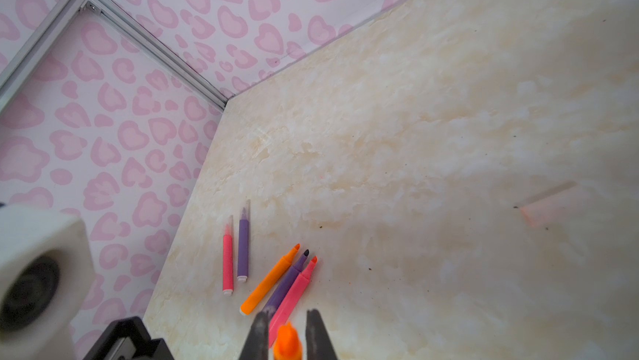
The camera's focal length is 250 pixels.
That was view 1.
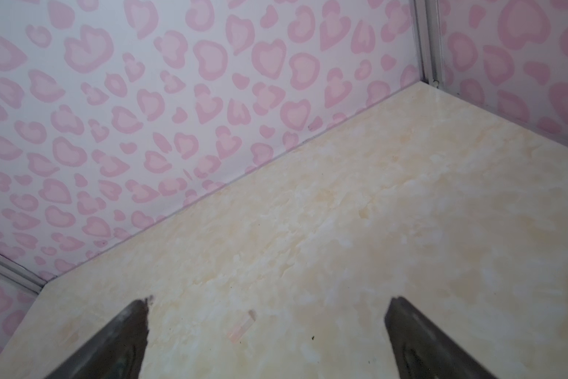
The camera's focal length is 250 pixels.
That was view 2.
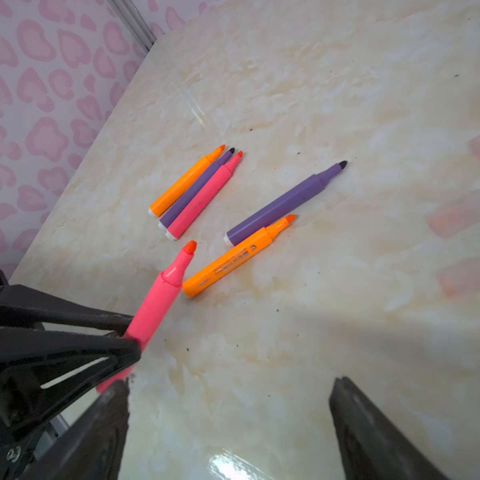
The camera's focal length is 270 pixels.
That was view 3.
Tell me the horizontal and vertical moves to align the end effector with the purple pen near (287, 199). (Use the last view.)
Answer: right 55 mm, up 12 mm
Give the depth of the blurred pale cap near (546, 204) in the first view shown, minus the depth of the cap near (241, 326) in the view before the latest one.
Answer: -146 mm
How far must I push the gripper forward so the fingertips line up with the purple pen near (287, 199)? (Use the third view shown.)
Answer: approximately 165 mm
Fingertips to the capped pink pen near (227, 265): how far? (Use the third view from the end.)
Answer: approximately 335 mm
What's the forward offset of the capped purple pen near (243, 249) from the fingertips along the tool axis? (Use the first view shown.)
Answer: approximately 251 mm
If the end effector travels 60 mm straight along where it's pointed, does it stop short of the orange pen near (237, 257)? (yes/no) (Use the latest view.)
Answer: yes
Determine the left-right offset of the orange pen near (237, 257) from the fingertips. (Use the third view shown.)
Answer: right 10 mm
